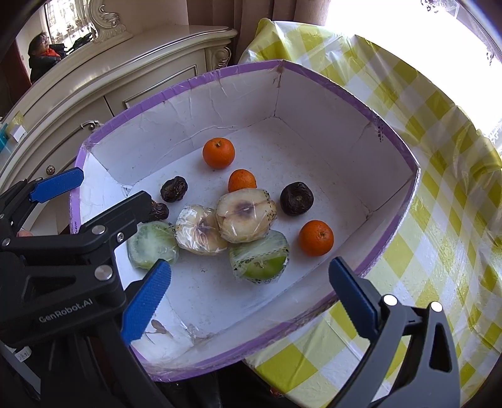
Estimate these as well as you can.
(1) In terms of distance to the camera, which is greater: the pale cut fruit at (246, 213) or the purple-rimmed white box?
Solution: purple-rimmed white box
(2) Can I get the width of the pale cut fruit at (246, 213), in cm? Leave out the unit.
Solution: 6.1
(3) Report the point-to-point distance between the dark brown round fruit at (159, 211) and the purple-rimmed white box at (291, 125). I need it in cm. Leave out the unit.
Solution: 24.9
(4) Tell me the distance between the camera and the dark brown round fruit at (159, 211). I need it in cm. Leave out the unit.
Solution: 21.5
